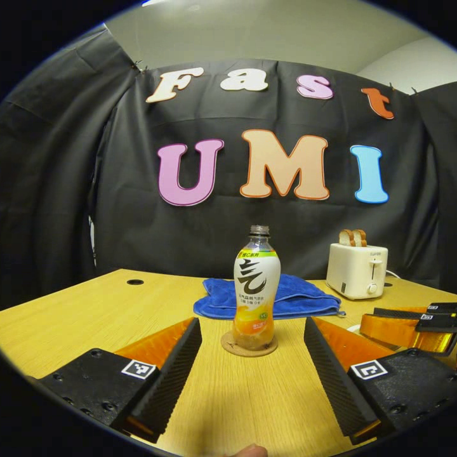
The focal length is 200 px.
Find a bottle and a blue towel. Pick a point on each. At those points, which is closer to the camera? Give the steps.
Bottle: pixel (256, 268), depth ~ 23.0 cm
Blue towel: pixel (301, 300), depth ~ 40.2 cm
Depths: 23.0 < 40.2
Closer to the camera: bottle
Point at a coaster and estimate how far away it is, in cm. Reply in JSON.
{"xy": [228, 343], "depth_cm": 25.9}
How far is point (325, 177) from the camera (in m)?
0.717
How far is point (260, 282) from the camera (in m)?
0.231
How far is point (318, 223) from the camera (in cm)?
71.5
